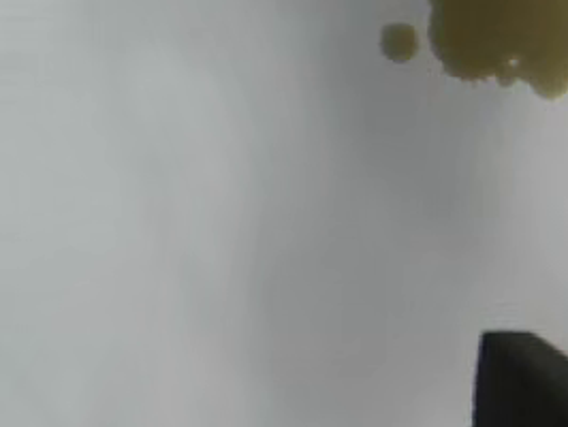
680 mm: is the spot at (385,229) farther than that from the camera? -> no
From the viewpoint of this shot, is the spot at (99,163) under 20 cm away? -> no
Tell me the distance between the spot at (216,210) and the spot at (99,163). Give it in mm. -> 51 mm
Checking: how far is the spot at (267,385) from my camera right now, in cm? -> 37.3 cm
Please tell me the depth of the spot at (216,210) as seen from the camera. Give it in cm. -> 37.0 cm
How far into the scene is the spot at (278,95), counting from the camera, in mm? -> 351 mm
